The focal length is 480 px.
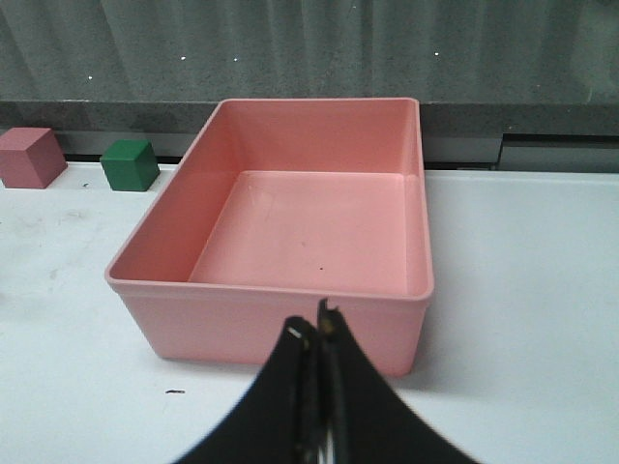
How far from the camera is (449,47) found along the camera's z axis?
69.1cm

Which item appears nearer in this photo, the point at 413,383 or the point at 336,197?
the point at 413,383

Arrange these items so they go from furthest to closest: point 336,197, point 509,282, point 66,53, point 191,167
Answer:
1. point 66,53
2. point 336,197
3. point 191,167
4. point 509,282

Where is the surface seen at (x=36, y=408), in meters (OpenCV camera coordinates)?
(-0.218, 0.151, 0.387)

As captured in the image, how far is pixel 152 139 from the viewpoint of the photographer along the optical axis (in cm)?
65.3

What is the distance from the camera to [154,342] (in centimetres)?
39.9

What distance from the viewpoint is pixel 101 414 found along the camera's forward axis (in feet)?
1.245

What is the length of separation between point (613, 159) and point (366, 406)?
0.627m

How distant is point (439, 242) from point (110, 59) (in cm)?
57.6

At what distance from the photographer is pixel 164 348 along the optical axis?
0.402m

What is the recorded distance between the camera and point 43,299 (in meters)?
0.485

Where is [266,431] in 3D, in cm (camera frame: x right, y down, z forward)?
(-0.6, 3.0, 6.9)

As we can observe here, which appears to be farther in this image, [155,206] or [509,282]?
[509,282]

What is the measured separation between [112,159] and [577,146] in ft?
1.864

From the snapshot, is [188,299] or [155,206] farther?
[155,206]

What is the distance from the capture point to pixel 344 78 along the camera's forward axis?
2.082 feet

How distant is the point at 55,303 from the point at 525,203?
1.694 ft

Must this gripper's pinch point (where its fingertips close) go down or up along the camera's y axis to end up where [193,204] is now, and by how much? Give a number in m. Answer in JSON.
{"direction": "up", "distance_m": 0.049}

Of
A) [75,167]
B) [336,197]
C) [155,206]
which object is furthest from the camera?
[75,167]

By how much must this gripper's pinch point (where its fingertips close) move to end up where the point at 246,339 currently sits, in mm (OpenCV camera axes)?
(-51, 62, 260)

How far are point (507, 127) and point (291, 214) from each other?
27.2 centimetres

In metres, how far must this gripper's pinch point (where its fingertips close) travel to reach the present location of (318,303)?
0.208

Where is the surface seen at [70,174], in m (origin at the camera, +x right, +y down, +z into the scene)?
(-0.330, -0.065, 0.670)

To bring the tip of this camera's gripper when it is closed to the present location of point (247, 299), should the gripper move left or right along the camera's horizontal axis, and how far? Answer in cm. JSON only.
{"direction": "left", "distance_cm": 4.5}

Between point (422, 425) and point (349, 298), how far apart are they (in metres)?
0.254

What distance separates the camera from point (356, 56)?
2.276ft

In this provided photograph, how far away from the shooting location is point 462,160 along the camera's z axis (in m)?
0.617
